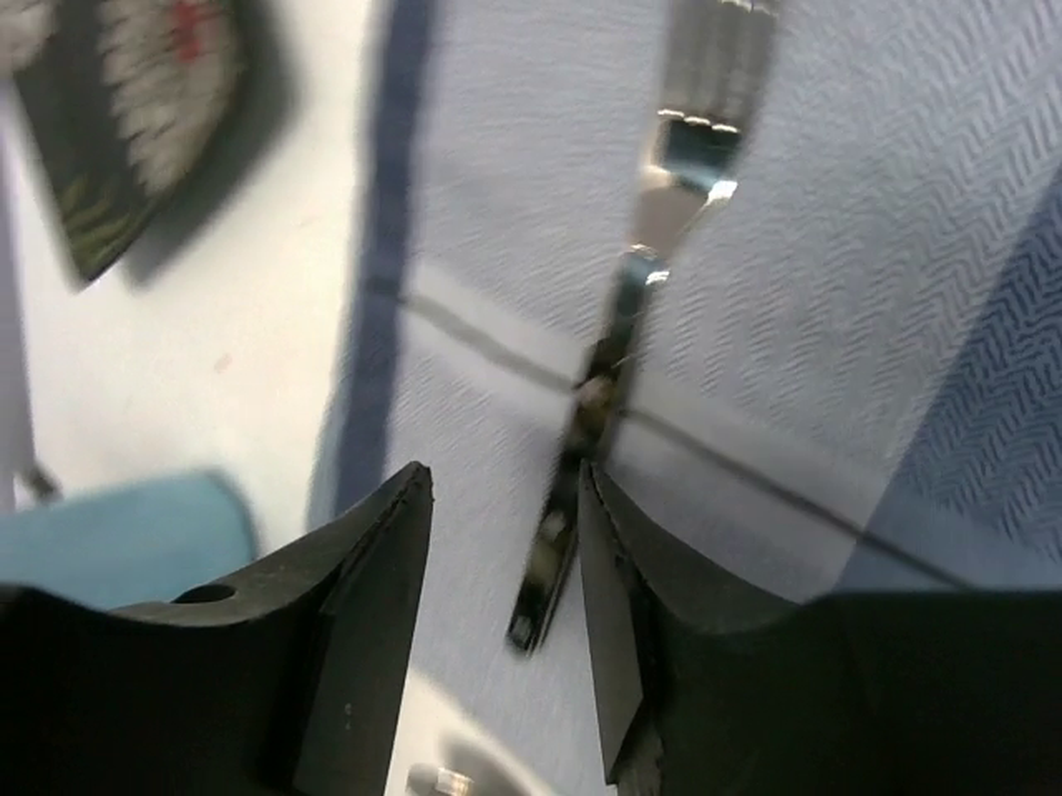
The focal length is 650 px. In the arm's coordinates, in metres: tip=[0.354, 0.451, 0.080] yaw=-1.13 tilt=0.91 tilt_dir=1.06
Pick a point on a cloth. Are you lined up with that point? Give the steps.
Cloth: at (853, 330)
Where the gripper would land, going straight down: (611, 440)
Gap right in the picture ≈ 0.062 m
Gap up in the picture ≈ 0.035 m
Picture right, in the arm's axes = (cos(yaw), sin(yaw)) = (cos(-1.13), sin(-1.13)) = (0.427, -0.904)
Picture up, in the arm's axes = (-sin(yaw), cos(yaw)) = (0.904, 0.427)
Move = gap right × picture right + gap up × picture up = 0.062 × (0.427, -0.904) + 0.035 × (0.904, 0.427) = (0.058, -0.041) m
Goal = tip + move = (0.354, 0.451) + (0.058, -0.041) = (0.412, 0.410) m
Length of the move = √(0.058² + (-0.041)²) = 0.071 m
Lined up (within 0.02 m)? 0.071 ≥ 0.02, so no
